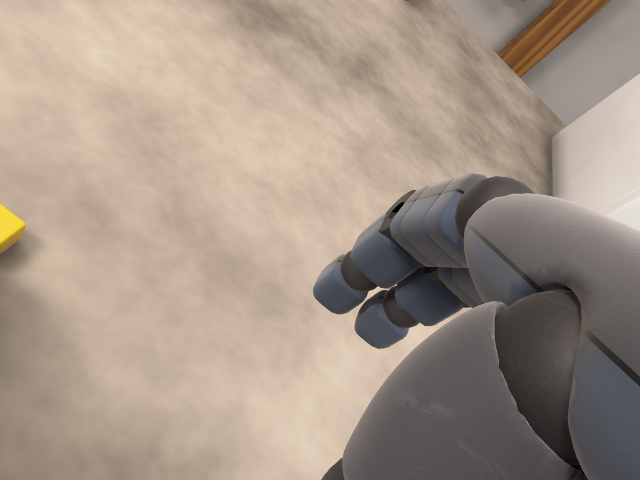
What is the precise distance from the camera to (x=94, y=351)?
329 millimetres

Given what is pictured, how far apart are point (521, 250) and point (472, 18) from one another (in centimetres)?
204.4

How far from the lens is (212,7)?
61.3 centimetres

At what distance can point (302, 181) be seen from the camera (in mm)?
544

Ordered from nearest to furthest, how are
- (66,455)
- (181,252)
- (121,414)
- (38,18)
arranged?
1. (66,455)
2. (121,414)
3. (181,252)
4. (38,18)

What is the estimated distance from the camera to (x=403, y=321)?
0.17 metres

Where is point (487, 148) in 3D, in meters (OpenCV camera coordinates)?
(0.282, -0.154, 0.900)

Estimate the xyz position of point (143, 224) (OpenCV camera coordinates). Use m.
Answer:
(-0.132, -0.012, 0.400)

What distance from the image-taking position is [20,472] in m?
0.27

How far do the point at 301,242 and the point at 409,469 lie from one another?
0.42 meters

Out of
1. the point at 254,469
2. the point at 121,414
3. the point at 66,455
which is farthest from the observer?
the point at 254,469

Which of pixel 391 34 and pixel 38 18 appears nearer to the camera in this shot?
pixel 38 18

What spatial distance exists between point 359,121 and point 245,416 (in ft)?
1.40

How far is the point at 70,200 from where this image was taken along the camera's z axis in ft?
1.22

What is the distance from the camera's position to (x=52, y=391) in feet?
0.99

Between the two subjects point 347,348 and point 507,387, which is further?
point 347,348

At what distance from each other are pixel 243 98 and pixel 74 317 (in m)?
0.31

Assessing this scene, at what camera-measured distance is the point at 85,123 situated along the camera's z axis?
41.6 cm

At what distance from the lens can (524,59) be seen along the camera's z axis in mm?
1820

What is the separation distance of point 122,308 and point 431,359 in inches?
12.46

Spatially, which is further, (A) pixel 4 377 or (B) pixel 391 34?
(B) pixel 391 34

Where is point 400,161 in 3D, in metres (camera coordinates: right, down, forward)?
(0.104, -0.101, 0.692)
